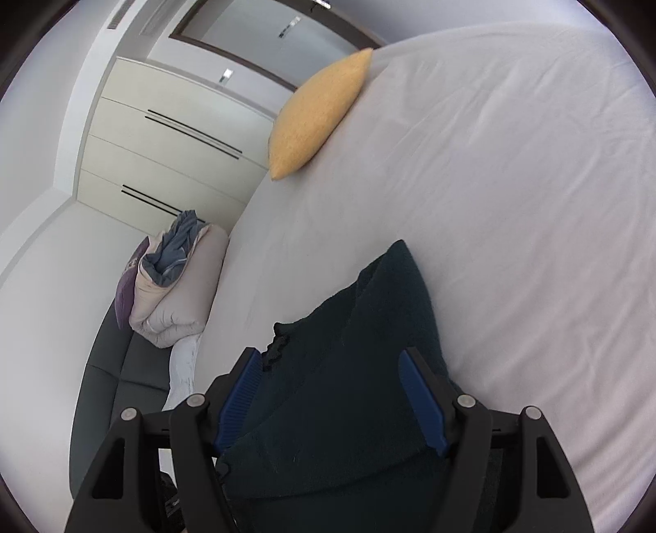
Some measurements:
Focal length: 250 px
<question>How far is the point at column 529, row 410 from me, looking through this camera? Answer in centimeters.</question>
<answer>6.2 cm or so.</answer>
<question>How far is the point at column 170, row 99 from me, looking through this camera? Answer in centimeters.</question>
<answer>142.2 cm or so.</answer>
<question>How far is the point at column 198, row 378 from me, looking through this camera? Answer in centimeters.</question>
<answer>86.5 cm or so.</answer>
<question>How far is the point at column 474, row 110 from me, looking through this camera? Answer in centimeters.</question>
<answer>19.1 cm or so.</answer>
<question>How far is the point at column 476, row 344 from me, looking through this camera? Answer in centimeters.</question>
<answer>13.8 cm or so.</answer>
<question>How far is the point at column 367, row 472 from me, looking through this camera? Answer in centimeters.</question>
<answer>15.5 cm or so.</answer>
